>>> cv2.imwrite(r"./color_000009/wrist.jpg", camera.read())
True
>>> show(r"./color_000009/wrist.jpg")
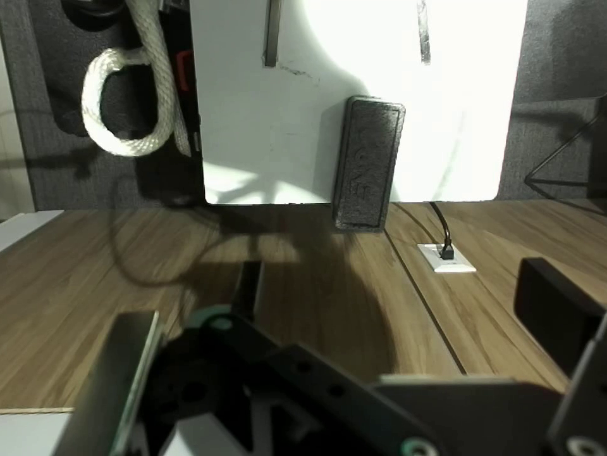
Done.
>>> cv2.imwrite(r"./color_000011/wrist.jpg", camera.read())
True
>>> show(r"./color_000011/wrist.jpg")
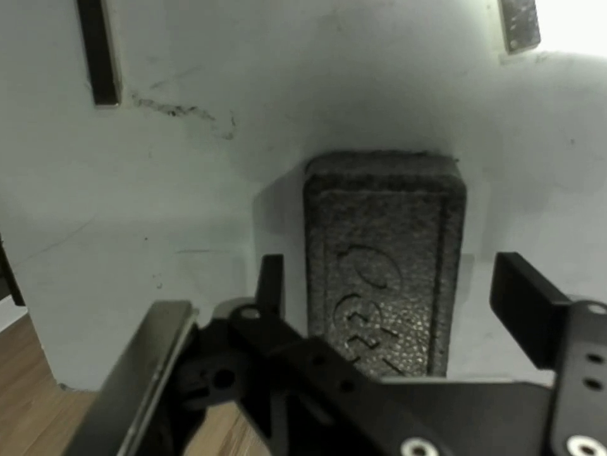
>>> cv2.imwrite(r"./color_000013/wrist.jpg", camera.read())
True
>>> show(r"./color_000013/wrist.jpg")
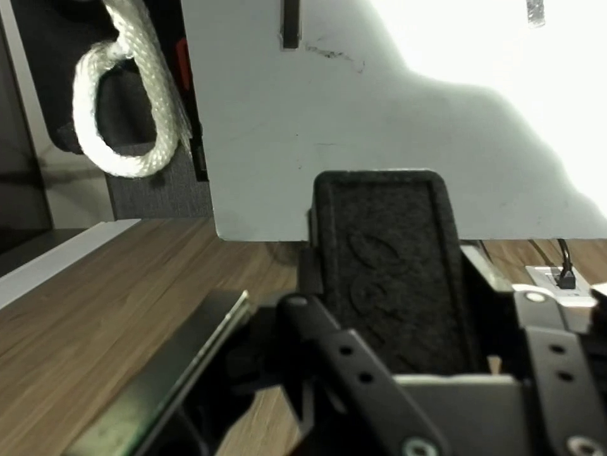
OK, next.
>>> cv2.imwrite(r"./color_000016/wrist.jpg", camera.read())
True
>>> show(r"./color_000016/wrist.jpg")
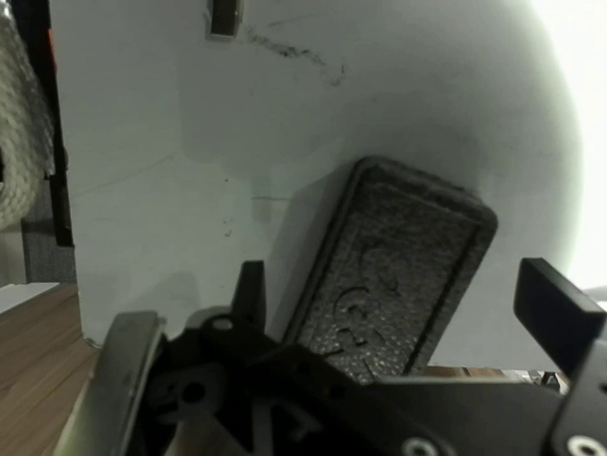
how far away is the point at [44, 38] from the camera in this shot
Its depth is about 22.5 cm.

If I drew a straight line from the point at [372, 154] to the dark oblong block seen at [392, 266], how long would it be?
Estimated: 4.5 cm.

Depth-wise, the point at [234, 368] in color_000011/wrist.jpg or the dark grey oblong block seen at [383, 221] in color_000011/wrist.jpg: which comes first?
The point at [234, 368] in color_000011/wrist.jpg, I think.

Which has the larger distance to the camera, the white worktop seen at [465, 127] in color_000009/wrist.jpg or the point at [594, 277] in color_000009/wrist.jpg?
The point at [594, 277] in color_000009/wrist.jpg.

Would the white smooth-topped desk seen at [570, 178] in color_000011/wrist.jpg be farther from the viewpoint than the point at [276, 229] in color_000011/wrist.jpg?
no

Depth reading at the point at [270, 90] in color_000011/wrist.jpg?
16.7 cm, roughly.

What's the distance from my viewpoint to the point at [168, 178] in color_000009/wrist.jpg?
Its depth is about 139.1 cm.

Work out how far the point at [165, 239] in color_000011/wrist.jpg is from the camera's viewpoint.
I'd estimate 19.7 cm.

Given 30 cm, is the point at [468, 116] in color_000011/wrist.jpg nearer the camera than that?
yes

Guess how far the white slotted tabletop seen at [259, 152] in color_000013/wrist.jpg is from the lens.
That's 33.1 cm.

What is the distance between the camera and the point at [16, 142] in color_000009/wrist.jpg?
About 134.5 cm.

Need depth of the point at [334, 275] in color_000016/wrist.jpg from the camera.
Close to 18.2 cm.

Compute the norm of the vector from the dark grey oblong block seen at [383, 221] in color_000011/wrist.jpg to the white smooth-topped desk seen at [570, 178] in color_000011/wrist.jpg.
Best guess: 6.9 cm.

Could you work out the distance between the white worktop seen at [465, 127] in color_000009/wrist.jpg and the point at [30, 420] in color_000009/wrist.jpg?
Straight line: 60.9 cm.

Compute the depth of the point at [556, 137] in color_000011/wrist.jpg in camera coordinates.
15.5 cm from the camera.

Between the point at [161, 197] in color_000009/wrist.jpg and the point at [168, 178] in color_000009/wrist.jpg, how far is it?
About 6.5 cm.

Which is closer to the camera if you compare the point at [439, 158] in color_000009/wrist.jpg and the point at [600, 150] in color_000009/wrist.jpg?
The point at [439, 158] in color_000009/wrist.jpg is closest.

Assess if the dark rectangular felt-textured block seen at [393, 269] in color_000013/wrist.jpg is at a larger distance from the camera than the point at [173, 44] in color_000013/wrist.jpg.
no

